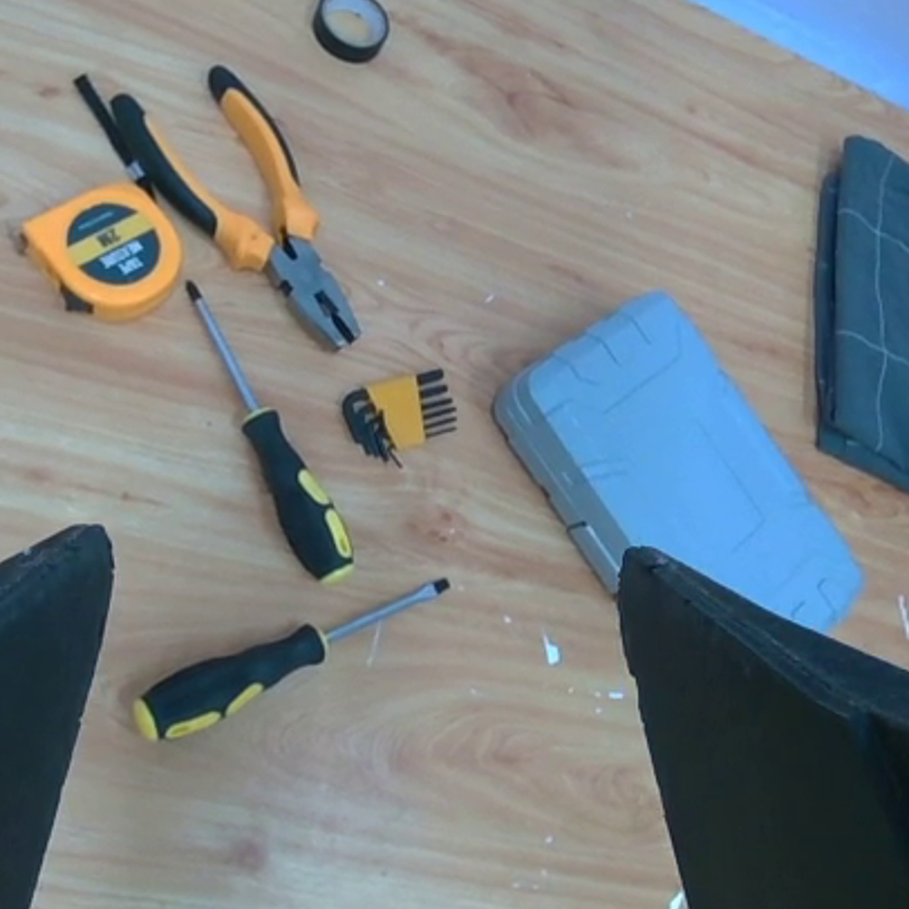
> I'm curious how wide the round tape measure seen at x=110, y=249 is. (Unit: centimetres) A rough figure will do.
Approximately 6cm.
> Give me the range from the camera to the pliers seen at x=285, y=251. (Unit: centimetres) A rough figure will do.
Approximately 44cm.
> How much distance separates the camera from the round tape measure seen at x=110, y=249 (centimetres)? A rough figure will do.
Approximately 39cm.
